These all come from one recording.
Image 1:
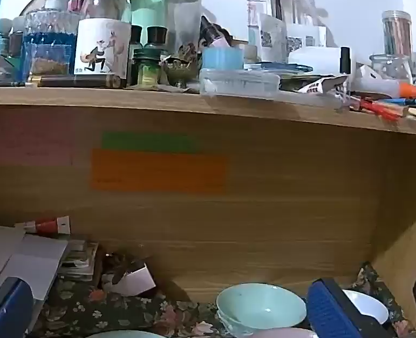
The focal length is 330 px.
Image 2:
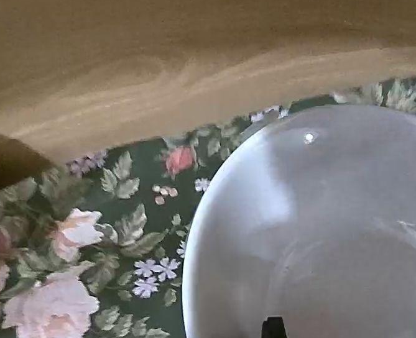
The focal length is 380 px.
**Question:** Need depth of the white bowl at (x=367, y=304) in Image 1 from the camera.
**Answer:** 49.5 cm.

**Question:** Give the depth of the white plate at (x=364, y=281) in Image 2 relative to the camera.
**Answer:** 14.0 cm.

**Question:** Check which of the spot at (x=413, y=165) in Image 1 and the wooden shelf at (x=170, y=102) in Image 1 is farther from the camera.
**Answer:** The spot at (x=413, y=165) in Image 1.

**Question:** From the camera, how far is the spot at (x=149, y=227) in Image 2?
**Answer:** 22.2 cm.

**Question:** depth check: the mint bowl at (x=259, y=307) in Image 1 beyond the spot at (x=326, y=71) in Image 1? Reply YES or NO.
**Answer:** YES.

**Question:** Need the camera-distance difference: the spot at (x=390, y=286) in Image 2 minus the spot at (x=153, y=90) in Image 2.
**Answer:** -10.5 cm.

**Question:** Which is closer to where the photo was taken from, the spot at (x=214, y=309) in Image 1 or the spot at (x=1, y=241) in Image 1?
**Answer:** The spot at (x=1, y=241) in Image 1.

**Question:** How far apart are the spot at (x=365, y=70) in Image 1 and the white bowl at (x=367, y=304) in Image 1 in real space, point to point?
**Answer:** 38.3 cm.

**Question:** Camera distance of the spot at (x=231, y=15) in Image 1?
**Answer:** 48.2 cm.

